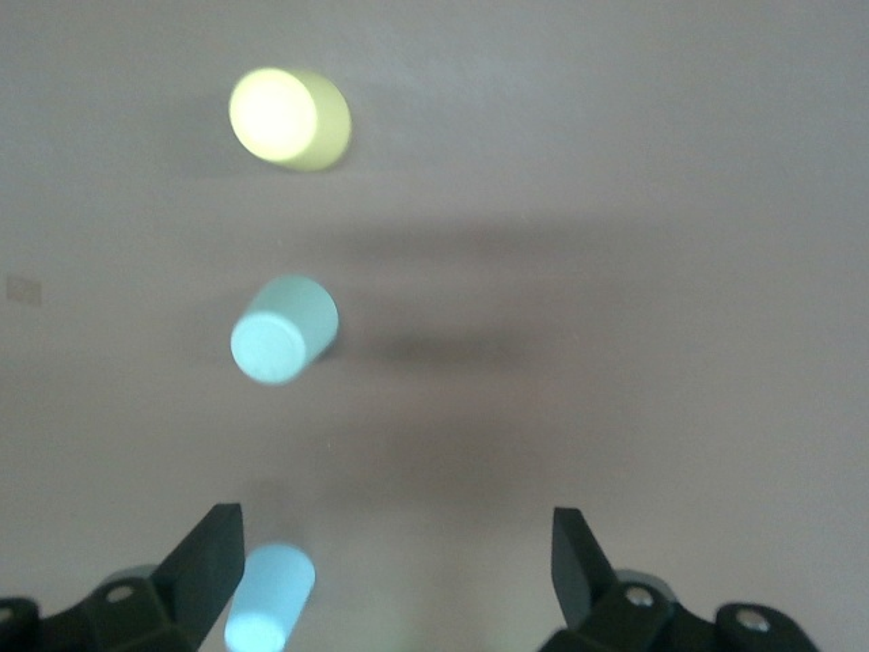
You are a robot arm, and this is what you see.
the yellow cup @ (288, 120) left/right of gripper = left
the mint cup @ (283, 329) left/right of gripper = left
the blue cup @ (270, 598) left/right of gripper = left
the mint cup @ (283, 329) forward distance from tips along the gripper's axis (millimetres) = 224
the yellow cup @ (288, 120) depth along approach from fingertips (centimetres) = 20
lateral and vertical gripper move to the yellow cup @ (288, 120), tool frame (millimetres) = 84 to the left, then 173 up
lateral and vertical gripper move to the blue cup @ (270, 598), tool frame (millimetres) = 145 to the left, then 235 down
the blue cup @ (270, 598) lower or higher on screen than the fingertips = lower
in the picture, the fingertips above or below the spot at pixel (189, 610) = above
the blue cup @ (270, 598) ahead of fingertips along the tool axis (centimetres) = 31
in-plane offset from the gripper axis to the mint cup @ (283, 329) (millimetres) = 100 to the left, then 33 up
